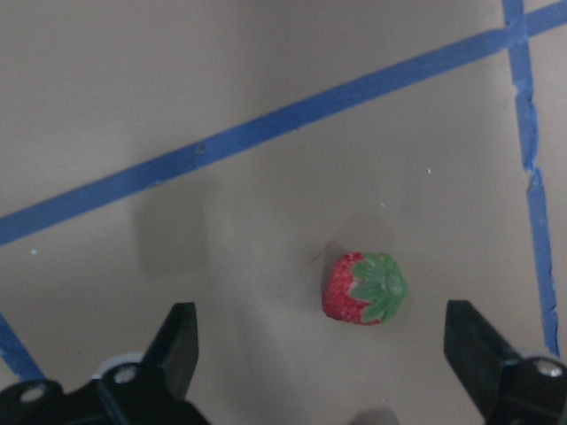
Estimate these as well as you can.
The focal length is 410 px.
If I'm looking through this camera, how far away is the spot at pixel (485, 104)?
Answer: 18.0 centimeters
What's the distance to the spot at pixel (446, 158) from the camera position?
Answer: 18.4 centimeters
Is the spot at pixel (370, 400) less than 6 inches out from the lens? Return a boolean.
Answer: false
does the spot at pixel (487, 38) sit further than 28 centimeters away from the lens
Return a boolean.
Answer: false
